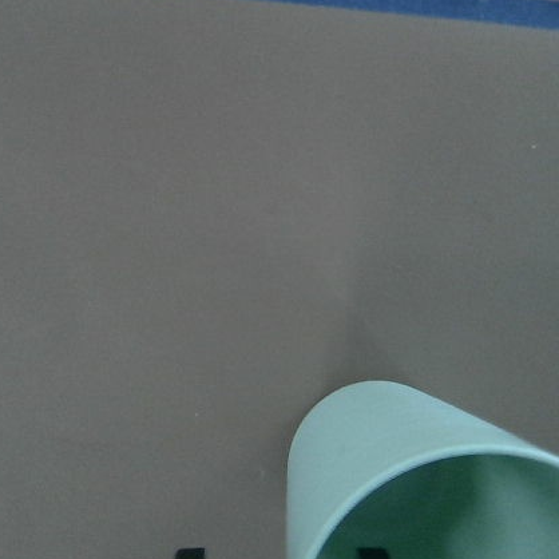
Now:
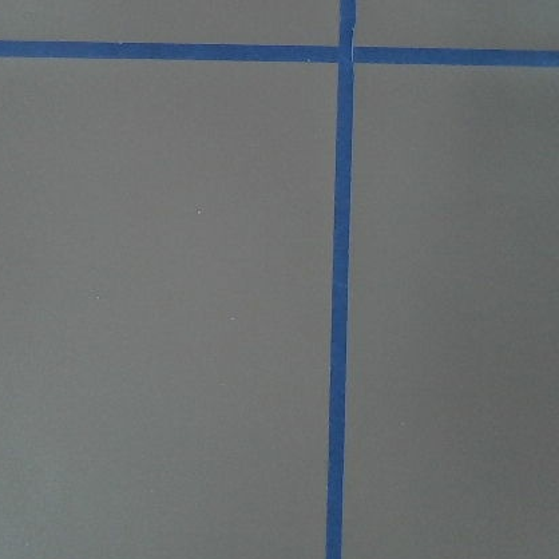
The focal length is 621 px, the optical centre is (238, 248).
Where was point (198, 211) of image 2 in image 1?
out of view
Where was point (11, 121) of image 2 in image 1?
out of view
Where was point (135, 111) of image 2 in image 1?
out of view
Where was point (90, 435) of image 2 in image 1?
out of view
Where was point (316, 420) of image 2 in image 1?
out of view
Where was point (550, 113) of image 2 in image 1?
[33, 66]
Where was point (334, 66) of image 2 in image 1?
out of view
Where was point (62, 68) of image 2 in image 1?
out of view
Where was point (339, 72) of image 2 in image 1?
out of view
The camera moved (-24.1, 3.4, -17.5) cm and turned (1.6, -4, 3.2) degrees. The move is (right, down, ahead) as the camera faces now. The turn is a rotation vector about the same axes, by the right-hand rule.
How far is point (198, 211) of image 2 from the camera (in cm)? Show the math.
In image 1: out of view, so can't triangulate
Depth ≈ 38.1 cm
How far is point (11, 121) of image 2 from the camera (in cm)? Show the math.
In image 1: out of view, so can't triangulate
Depth ≈ 38.1 cm
